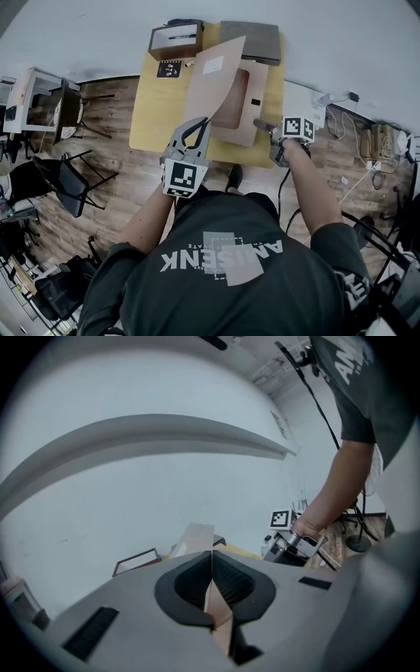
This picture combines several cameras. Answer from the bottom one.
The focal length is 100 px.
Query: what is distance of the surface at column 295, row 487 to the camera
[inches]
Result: Approximately 60 inches.
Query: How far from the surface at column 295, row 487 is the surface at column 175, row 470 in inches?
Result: Approximately 82 inches.
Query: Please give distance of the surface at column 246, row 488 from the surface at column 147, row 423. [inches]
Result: Approximately 34 inches.
